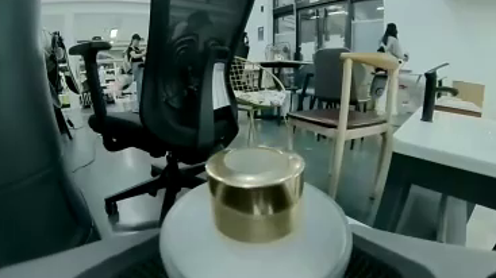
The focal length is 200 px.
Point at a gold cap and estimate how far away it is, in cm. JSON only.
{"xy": [254, 192], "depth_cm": 4.8}
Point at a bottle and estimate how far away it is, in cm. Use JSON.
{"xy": [254, 263], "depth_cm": 5.0}
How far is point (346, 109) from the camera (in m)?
0.687
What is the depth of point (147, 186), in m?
0.834
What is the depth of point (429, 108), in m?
0.588
